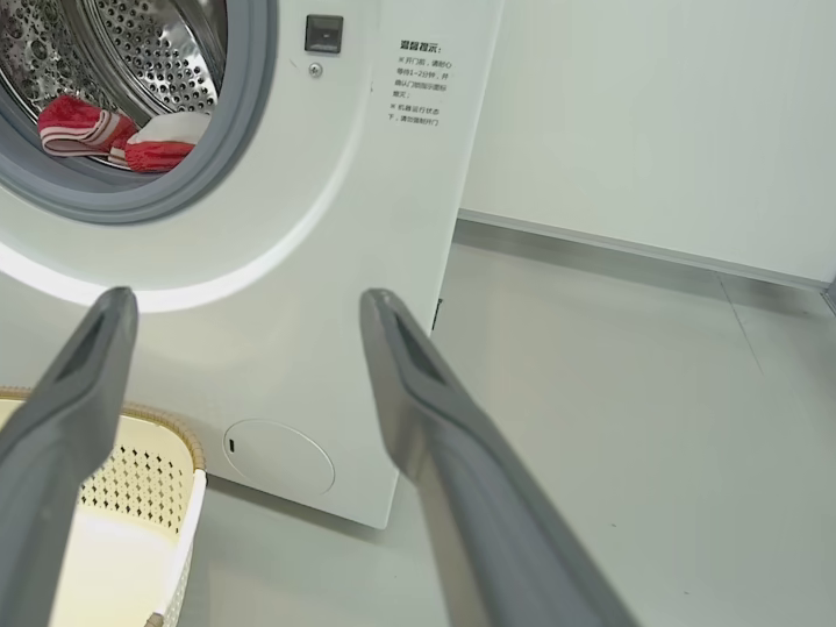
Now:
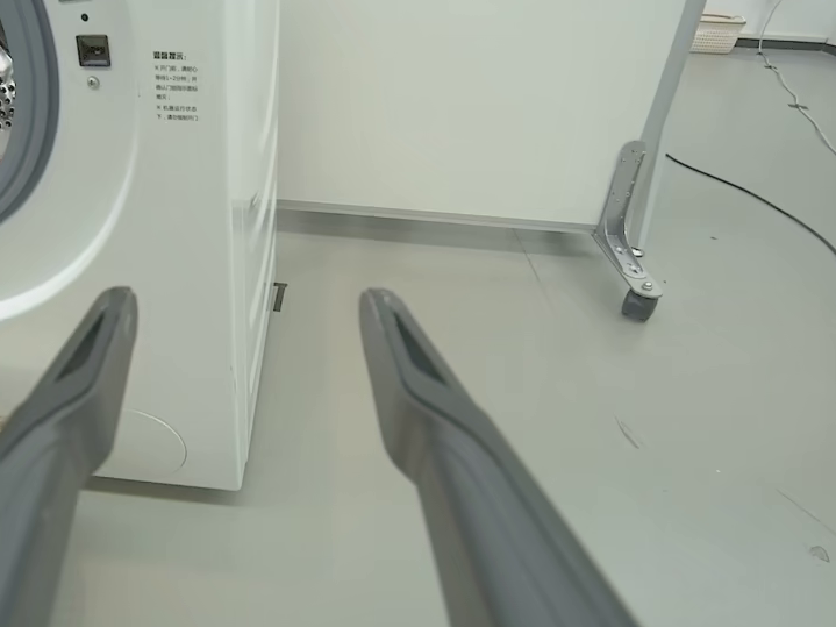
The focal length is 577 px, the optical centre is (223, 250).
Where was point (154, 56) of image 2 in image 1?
[401, 46]
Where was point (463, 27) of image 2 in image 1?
[705, 32]
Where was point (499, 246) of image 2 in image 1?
[697, 290]
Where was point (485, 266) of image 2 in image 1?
[679, 312]
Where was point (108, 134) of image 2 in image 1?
[321, 129]
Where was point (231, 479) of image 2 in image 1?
[378, 516]
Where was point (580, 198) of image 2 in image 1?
[818, 249]
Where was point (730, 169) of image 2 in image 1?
out of view
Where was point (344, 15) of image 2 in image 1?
[558, 8]
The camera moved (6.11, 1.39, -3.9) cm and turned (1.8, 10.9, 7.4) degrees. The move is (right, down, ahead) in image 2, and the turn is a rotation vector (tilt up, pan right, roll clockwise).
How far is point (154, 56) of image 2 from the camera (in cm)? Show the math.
Same point in image 1: (401, 46)
Lens distortion: small
Without the rotation = (401, 46) rotated by (-1.8, -10.9, -7.4) degrees = (260, 60)
Parallax in x = 260 - 154 = 106 px
Pixels from centre = 260 - 223 = 37 px
Depth = (focal length · move right - pixels from centre · move ahead) / parallax = (577 · 6.11 - 37 · (-3.9)) / 106 = (3525.47 - (-144.3)) / 106 = 3669.77 / 106 = 34.6 cm
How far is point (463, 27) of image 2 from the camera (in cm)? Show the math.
Same point in image 1: (705, 32)
Lens distortion: too large to triangulate
Estimated depth ≈ 79.4 cm
